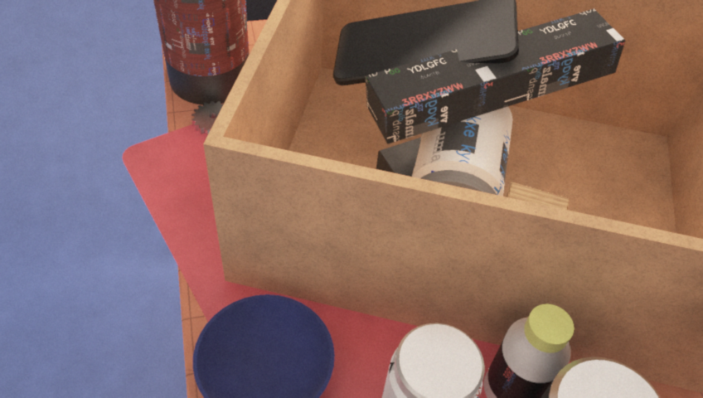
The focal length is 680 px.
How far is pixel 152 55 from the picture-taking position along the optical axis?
200.3 centimetres

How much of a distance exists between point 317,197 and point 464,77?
0.505ft

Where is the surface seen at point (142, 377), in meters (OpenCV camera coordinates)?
(-0.427, 0.364, 1.381)

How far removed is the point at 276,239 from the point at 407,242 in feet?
0.34

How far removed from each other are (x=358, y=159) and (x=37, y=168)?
1.31 metres

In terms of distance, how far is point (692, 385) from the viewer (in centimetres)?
53.7

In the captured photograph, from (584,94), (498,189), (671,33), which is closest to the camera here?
(498,189)

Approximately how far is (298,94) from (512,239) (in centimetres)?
29.6

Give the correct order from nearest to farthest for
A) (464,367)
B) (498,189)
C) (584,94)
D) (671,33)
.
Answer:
(464,367), (498,189), (671,33), (584,94)

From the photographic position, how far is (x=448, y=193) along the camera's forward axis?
435 millimetres

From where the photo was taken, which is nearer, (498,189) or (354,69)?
(498,189)

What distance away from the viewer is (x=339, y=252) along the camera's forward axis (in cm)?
50.9

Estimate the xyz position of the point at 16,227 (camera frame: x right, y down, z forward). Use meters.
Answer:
(-0.786, 0.067, 1.592)

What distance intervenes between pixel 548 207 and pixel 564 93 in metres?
0.32

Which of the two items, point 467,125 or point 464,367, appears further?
point 467,125

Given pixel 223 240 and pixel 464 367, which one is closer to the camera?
pixel 464 367

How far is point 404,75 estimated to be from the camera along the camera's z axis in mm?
525

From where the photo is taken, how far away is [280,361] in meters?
0.53

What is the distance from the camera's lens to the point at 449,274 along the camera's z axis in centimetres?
49.7

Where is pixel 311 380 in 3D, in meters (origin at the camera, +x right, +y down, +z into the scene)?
(-0.031, 0.139, 0.519)

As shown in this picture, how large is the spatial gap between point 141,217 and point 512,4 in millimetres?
1271

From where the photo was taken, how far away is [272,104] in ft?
1.87

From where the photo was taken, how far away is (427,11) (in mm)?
579
